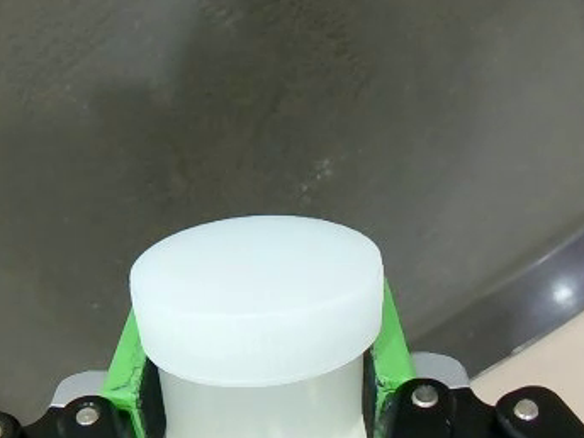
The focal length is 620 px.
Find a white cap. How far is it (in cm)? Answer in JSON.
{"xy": [258, 301], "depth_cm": 10.9}
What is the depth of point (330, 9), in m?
0.218
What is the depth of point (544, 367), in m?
0.287
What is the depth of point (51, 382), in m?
0.296
